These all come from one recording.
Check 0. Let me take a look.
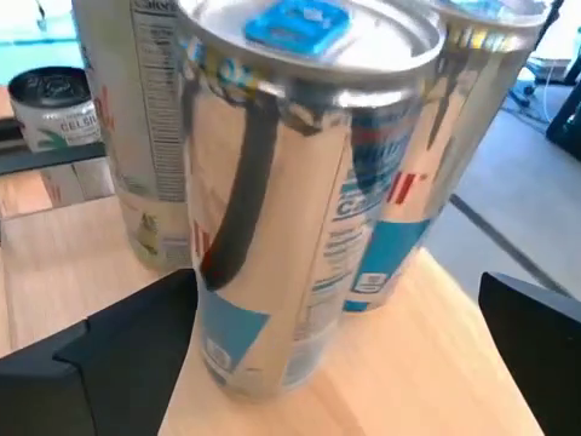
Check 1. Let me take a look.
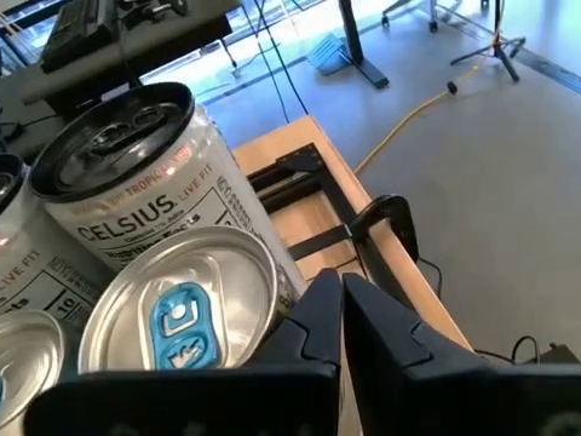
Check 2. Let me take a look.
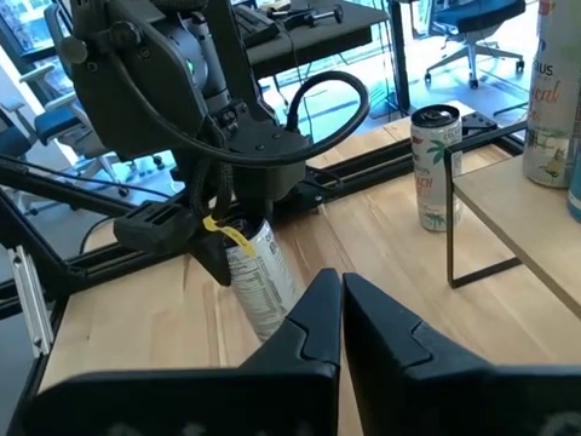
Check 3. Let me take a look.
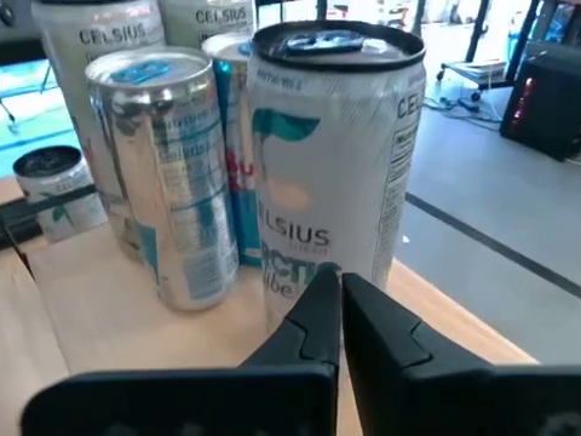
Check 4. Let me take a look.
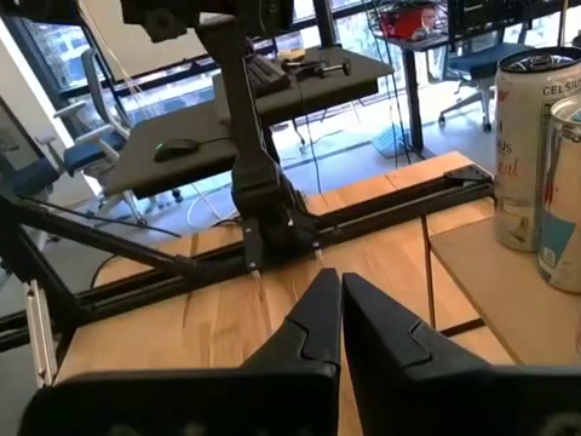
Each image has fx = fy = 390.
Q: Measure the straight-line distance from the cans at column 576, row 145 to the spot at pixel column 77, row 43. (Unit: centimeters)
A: approx. 369.6 cm
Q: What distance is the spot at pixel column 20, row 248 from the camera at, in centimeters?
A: approx. 57.4 cm
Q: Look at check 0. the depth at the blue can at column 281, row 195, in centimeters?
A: approx. 7.9 cm
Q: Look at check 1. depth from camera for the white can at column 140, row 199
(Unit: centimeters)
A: approx. 10.4 cm
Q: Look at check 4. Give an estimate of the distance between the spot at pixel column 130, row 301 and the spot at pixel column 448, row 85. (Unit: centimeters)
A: approx. 324.2 cm
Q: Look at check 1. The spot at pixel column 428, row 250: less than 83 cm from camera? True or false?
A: false
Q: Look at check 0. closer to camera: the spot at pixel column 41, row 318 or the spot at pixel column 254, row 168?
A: the spot at pixel column 254, row 168
